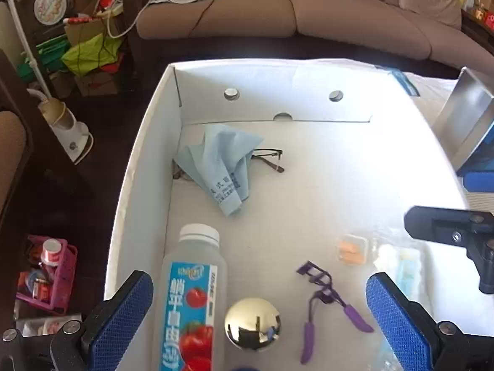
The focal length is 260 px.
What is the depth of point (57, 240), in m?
0.55
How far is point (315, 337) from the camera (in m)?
0.22
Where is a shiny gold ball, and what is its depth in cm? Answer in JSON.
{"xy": [252, 323], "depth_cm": 19.4}
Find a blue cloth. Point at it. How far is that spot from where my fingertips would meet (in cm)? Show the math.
Where the fingertips would meet: at (260, 261), depth: about 13.1 cm
Blue cloth: at (215, 169), depth: about 28.0 cm
Ahead = object depth - fingertip depth = 28.0 - 13.1 = 14.9 cm
Right of the fingertips: about -4.9 cm
Down from the fingertips: about -6.2 cm
Total distance = sqrt(ahead^2 + right^2 + down^2) = sqrt(14.9^2 + (-4.9)^2 + (-6.2)^2) = 16.9 cm
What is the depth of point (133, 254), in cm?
17.8
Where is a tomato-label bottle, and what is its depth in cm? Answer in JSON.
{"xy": [192, 308], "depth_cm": 19.2}
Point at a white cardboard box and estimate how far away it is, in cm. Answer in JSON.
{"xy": [139, 186], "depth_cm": 20.2}
